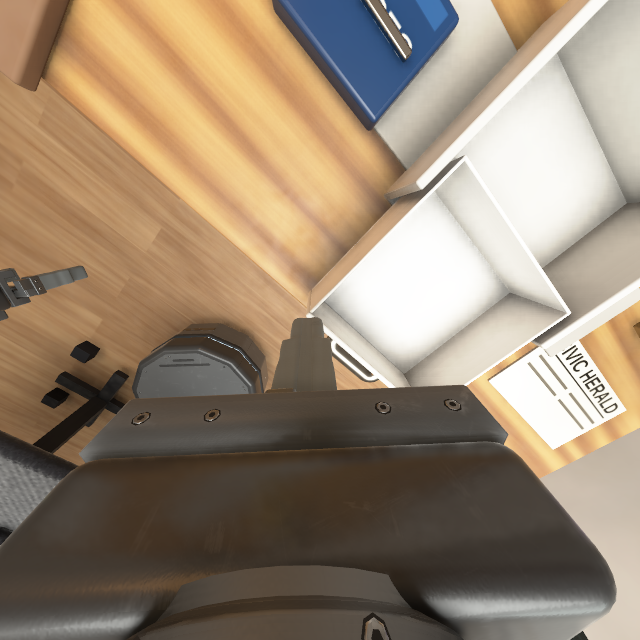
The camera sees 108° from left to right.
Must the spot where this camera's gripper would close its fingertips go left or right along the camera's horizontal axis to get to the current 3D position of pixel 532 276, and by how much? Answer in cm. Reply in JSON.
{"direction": "right", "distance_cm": 20.0}

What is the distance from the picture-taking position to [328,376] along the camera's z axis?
10.1 cm

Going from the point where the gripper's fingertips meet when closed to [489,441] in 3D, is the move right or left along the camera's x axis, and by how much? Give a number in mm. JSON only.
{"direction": "right", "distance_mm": 53}

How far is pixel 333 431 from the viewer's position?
2.44 inches

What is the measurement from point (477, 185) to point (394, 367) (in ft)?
0.692

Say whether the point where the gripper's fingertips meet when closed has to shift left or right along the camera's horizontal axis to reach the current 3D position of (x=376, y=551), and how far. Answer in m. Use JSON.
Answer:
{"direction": "right", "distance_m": 0.018}

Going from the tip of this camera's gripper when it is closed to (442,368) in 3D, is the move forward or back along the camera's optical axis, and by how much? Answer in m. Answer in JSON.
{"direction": "forward", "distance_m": 0.109}

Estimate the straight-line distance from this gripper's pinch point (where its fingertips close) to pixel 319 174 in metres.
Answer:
0.174

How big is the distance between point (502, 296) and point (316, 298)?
22.7 centimetres

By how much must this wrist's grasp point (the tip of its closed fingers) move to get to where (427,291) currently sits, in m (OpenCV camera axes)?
(0.134, -0.040, 0.107)

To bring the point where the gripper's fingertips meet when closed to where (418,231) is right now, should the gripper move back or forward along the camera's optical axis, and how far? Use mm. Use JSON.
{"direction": "forward", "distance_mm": 82}

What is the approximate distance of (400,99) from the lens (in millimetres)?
209

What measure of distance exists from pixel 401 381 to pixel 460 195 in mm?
198

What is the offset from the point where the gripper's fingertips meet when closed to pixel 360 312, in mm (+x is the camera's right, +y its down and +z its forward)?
(57, -16, 117)

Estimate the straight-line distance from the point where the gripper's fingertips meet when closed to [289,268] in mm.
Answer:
133

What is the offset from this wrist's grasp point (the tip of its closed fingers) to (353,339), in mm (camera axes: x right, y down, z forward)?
(45, 14, 87)

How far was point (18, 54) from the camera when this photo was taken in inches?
7.38

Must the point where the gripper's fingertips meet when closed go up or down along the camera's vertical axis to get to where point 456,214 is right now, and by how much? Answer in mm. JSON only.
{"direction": "up", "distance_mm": 112}

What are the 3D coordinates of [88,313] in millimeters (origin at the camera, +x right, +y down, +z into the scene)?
(-1089, -31, 1088)

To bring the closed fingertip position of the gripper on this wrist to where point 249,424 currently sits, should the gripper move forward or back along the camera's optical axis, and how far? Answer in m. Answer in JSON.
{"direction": "back", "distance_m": 0.099}
